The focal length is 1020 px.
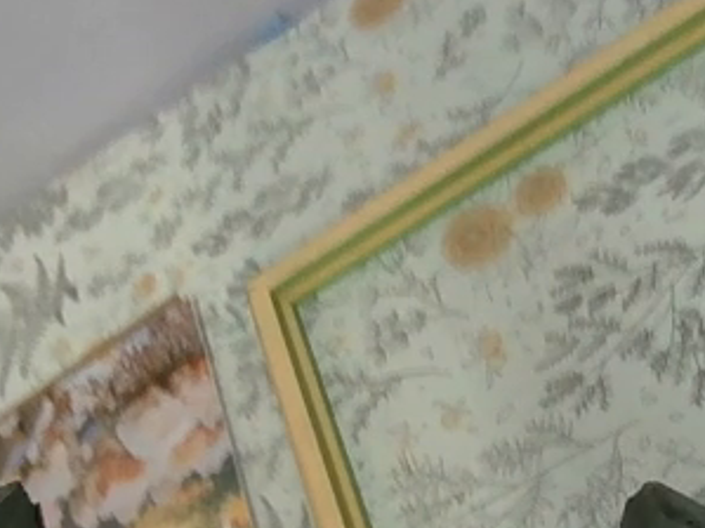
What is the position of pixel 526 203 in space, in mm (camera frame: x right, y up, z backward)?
(91, 30, -542)

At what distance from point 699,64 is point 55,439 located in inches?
17.08

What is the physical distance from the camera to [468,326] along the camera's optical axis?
0.526 metres

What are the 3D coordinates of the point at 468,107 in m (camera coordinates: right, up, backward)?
(0.065, 0.087, -0.594)

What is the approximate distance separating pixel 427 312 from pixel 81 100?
0.325 metres

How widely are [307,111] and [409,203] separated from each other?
123 millimetres

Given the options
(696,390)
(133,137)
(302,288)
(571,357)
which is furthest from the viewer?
(133,137)

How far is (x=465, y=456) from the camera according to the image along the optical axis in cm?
49.2

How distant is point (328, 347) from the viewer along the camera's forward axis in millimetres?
566

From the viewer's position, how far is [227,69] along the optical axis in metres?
0.721

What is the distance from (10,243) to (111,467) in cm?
23.7

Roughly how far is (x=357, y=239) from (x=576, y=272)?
0.428ft

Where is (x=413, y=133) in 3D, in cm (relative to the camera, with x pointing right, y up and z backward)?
(3.5, 7.5, -60.7)

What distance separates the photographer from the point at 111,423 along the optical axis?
61.8cm

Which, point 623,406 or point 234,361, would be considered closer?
point 623,406

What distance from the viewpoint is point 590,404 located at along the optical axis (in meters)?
0.473

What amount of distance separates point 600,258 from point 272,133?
25.1 centimetres

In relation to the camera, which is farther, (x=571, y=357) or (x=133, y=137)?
(x=133, y=137)

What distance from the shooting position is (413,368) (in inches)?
20.88

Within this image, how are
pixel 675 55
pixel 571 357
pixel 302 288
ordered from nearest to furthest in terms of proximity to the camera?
pixel 571 357
pixel 675 55
pixel 302 288

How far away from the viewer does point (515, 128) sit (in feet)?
1.830

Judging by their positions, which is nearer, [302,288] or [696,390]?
[696,390]

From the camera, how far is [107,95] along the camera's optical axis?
729 mm
